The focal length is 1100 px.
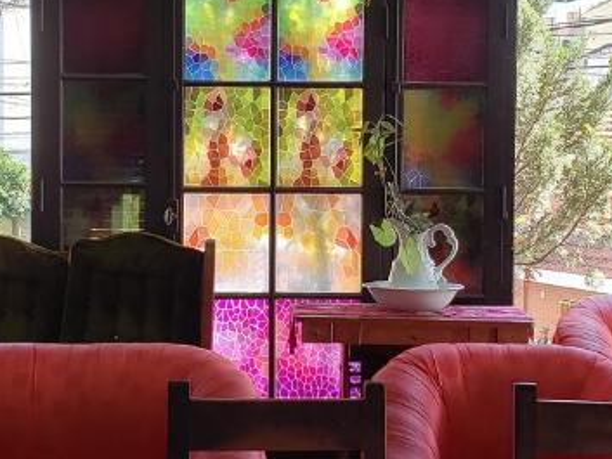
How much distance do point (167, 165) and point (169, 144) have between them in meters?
0.09

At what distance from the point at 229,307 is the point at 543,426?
246 centimetres

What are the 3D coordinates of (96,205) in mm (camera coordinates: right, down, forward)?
(-876, -104, 4581)

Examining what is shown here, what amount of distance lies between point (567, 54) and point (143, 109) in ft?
13.5

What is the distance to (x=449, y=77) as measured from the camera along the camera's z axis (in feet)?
15.0

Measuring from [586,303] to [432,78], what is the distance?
111 cm

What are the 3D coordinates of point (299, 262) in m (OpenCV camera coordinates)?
(-0.03, 0.14, 4.63)

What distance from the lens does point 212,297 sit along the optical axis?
14.1 feet

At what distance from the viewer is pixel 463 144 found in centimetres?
461

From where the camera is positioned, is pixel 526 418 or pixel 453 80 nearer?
pixel 526 418

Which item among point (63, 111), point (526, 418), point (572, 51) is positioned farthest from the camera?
point (572, 51)

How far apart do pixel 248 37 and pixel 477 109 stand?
1.01 m

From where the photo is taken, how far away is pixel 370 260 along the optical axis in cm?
460

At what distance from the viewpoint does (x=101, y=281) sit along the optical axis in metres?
4.29

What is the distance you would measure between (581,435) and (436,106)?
2463 mm

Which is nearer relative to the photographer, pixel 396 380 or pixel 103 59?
pixel 396 380

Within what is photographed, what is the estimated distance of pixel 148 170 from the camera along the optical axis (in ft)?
14.9

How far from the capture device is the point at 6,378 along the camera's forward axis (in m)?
3.14

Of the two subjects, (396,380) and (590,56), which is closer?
(396,380)

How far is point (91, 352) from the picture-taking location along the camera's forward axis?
10.5 feet

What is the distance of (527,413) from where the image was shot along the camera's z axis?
2.29m

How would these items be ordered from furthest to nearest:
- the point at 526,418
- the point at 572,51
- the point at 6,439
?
the point at 572,51, the point at 6,439, the point at 526,418

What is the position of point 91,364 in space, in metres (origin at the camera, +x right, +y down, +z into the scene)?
(-0.62, 0.39, 3.17)
